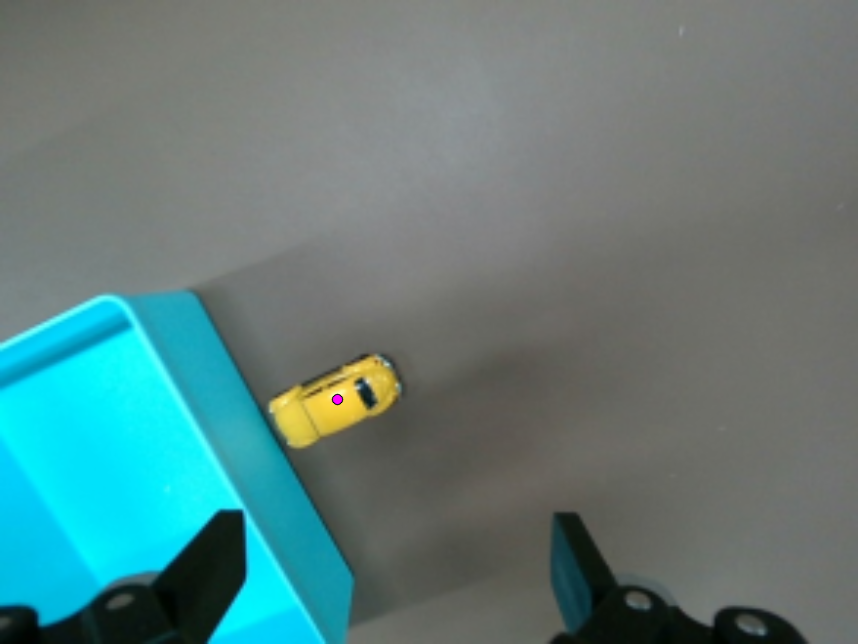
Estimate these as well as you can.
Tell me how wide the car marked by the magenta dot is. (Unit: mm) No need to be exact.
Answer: 44 mm
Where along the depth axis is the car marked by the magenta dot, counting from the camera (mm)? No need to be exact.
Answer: 394 mm
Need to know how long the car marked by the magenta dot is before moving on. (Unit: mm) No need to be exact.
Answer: 102 mm
